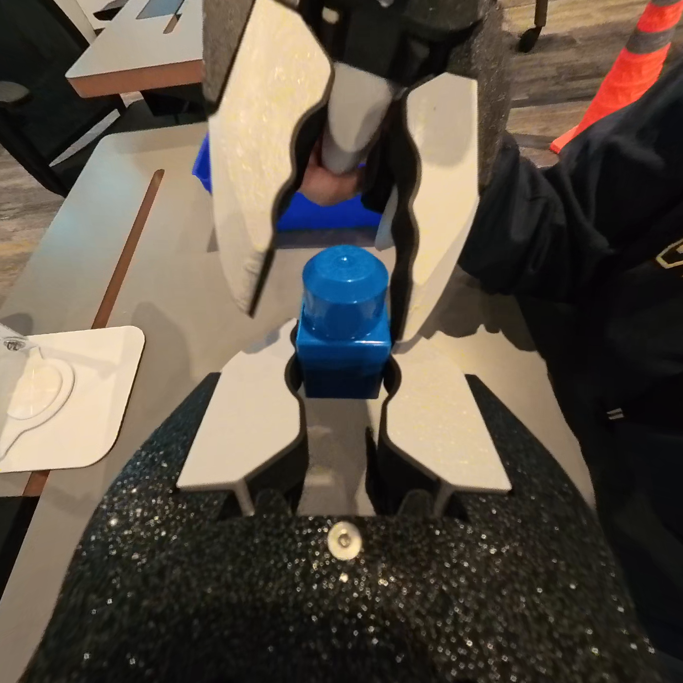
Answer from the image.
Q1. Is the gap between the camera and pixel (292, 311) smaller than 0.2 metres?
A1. no

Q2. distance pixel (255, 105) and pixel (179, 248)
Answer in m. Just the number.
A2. 0.420

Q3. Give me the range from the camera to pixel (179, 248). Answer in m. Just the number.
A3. 0.433

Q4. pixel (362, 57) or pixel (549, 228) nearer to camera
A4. pixel (362, 57)

